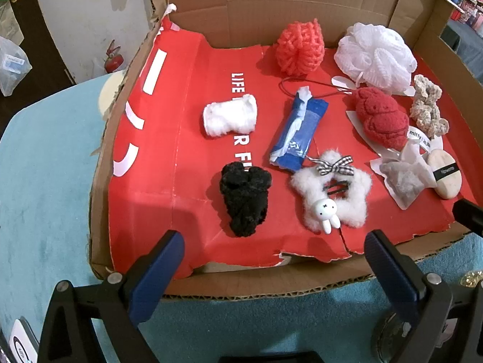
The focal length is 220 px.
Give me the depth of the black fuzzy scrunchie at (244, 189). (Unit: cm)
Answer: The camera is 12.5 centimeters from the black fuzzy scrunchie at (244, 189).
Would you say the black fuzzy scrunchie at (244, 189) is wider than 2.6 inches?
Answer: No.
